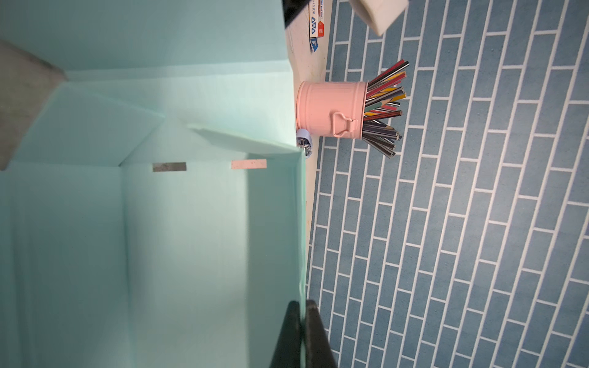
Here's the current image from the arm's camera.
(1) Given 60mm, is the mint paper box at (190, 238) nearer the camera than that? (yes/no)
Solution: no
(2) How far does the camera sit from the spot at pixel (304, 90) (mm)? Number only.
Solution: 371
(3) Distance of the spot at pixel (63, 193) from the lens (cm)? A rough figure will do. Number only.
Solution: 9
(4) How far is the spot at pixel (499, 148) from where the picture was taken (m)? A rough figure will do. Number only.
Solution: 0.47
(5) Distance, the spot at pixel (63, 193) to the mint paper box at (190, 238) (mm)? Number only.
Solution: 56
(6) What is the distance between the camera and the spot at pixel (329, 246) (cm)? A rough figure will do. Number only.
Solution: 63
